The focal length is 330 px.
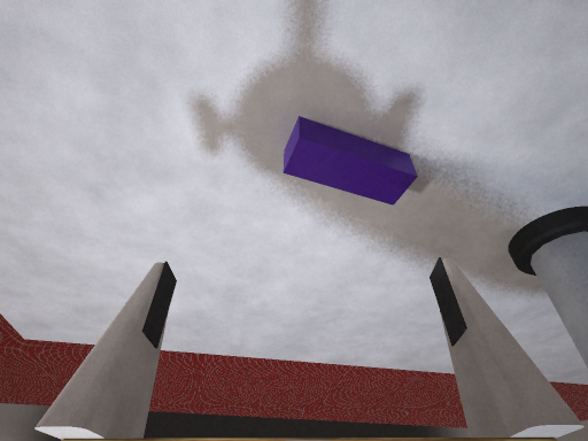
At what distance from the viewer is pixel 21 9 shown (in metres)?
0.191

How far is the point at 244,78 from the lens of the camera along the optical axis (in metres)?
0.220

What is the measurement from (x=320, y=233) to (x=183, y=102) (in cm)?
17.7

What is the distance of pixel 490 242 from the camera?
1.140 feet

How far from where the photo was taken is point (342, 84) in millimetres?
223

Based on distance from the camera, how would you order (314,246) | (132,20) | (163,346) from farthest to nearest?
(163,346)
(314,246)
(132,20)

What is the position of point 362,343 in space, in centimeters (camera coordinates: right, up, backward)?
(11.2, -20.2, -54.4)

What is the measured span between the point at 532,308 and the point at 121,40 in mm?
548

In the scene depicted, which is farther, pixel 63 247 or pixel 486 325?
pixel 63 247

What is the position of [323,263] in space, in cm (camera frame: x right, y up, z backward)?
(3.3, -4.9, -37.6)

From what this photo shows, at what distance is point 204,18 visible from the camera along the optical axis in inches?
7.64

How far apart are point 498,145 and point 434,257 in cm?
14.8

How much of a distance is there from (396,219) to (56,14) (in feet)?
0.969

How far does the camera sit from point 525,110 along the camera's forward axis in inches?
9.31

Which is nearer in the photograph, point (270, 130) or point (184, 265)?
point (270, 130)

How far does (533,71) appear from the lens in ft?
0.709

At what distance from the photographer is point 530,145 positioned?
258 millimetres
